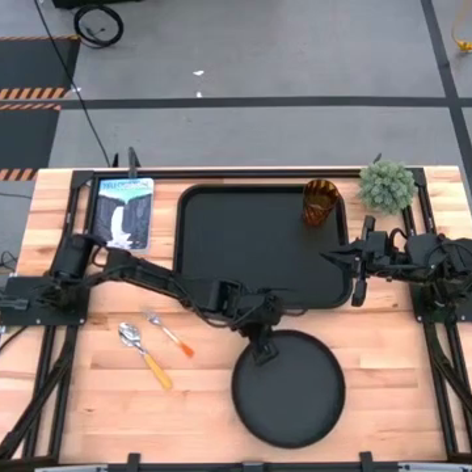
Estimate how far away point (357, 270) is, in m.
0.800
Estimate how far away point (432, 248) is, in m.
0.705
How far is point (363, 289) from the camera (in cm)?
76.0
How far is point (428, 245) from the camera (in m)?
0.708
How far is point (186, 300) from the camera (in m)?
0.755
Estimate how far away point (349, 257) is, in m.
0.803
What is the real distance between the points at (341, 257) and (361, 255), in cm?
4.1
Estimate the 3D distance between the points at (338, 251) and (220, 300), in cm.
25.2
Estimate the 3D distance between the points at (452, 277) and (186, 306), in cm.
48.3
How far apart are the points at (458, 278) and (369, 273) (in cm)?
15.5
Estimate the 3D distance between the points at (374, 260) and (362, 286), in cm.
5.6
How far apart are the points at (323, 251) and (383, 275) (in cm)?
12.4
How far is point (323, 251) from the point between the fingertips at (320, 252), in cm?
0.7
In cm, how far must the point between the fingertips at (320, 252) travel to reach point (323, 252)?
0.9
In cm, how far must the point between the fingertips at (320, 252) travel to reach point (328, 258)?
2.0
